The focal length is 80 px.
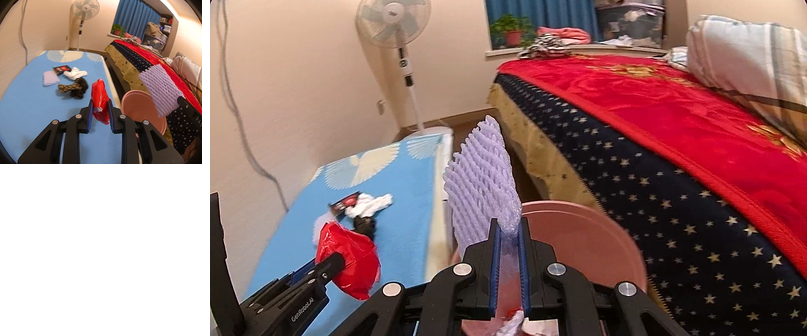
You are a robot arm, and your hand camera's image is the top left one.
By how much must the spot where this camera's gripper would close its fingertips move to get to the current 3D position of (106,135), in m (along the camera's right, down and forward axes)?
(0.013, 0.093, 0.026)

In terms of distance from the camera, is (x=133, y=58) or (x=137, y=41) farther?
(x=137, y=41)

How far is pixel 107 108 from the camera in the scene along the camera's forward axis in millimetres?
109

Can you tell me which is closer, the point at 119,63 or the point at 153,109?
the point at 153,109

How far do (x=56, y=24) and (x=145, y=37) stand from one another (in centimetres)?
253.3

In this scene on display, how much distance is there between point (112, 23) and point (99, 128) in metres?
1.682

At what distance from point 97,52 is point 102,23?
0.638m

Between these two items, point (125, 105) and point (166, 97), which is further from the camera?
point (125, 105)

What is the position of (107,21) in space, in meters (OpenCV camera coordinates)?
(0.119, -1.187, 1.180)

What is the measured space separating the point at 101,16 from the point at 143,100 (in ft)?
5.108

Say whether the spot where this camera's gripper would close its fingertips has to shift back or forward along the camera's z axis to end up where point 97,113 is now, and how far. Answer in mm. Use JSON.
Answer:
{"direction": "back", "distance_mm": 22}

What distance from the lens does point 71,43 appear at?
1343 millimetres

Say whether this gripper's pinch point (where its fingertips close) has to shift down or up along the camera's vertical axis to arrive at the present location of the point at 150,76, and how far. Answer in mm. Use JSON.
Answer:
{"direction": "up", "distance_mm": 50}

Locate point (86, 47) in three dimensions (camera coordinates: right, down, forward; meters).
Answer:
(-0.306, -0.717, 1.473)

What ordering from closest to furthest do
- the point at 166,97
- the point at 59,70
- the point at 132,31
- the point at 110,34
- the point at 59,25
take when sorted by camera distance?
the point at 166,97 → the point at 59,70 → the point at 59,25 → the point at 110,34 → the point at 132,31

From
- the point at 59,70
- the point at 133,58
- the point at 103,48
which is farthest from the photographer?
the point at 103,48

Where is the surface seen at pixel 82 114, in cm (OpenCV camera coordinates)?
(-2.1, 3.6, 8.2)

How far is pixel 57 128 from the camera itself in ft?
0.175

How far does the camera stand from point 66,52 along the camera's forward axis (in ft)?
1.552

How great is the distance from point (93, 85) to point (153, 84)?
0.156 meters

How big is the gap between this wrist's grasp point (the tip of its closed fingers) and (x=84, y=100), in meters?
0.114

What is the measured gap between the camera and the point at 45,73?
26.9 cm

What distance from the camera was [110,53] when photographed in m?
1.046

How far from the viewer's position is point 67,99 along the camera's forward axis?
0.722ft

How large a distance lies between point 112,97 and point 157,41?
2.383 metres

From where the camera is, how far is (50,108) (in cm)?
17.8

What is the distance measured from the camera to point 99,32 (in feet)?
4.311
